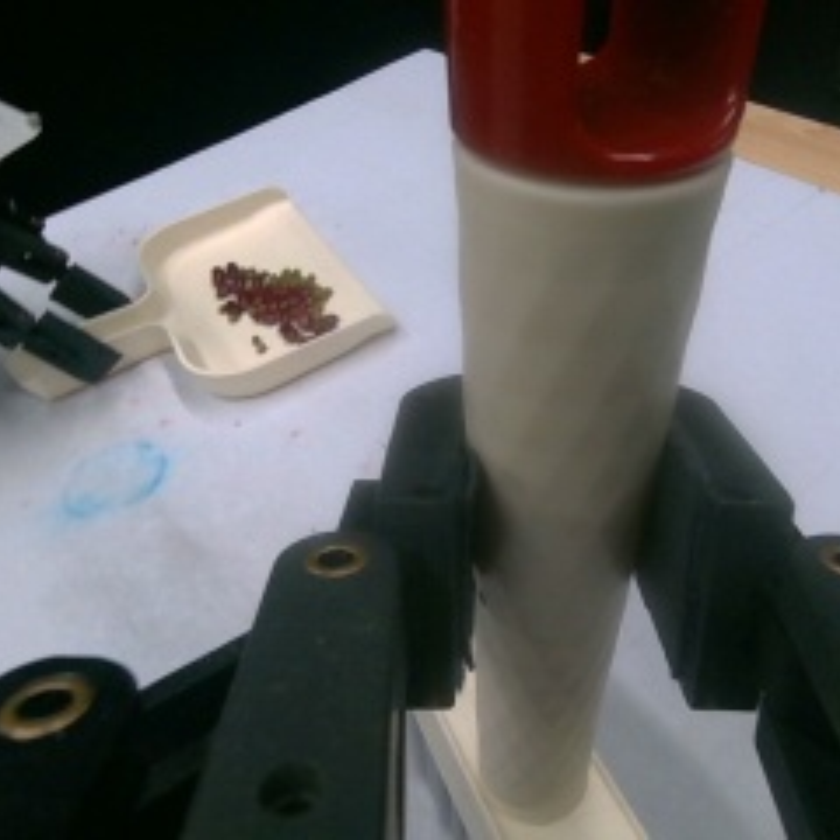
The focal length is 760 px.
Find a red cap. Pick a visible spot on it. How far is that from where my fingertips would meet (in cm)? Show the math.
Where the fingertips would meet: at (548, 478), depth ≈ 11.2 cm
Red cap: at (628, 113), depth ≈ 6.5 cm
Ahead = object depth − fingertip depth = 6.5 − 11.2 = -4.7 cm
Right of the fingertips ≈ 0.3 cm
Down from the fingertips ≈ -3.5 cm
Distance = √(ahead² + right² + down²) = √((-4.7)² + 0.3² + (-3.5)²) = 5.9 cm
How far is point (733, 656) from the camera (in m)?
0.081
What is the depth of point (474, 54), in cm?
6.1
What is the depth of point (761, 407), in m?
0.319
